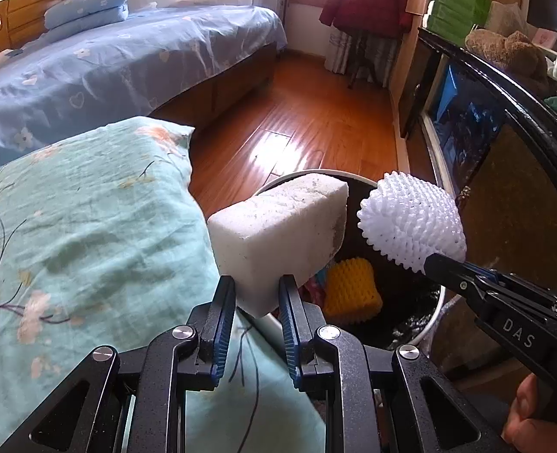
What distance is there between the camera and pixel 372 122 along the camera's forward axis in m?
1.430

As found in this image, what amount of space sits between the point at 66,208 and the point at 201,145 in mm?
932

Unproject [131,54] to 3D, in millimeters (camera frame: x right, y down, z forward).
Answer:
(-361, -434, 493)

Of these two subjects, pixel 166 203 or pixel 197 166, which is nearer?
pixel 166 203

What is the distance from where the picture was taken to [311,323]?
3.44 inches

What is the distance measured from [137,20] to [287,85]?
1052mm

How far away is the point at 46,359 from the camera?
0.350ft

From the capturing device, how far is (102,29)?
2.807 feet

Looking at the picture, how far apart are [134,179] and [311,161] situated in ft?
3.086

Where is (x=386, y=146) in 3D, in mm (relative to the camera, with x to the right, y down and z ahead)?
(574, -408, 1275)

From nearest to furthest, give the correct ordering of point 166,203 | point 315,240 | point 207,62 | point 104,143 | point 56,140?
point 315,240 → point 166,203 → point 104,143 → point 56,140 → point 207,62

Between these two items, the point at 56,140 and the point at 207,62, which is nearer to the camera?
the point at 56,140

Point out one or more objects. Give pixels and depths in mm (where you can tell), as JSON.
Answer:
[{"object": "white foam block", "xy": [280, 234], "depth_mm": 107}, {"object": "yellow foam net", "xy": [351, 286]}]

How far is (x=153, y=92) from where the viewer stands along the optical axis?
0.617 metres

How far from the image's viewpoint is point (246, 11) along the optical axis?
1.021 metres

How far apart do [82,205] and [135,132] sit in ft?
0.381

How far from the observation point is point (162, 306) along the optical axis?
148 millimetres

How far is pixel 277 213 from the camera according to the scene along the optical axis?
4.36 inches
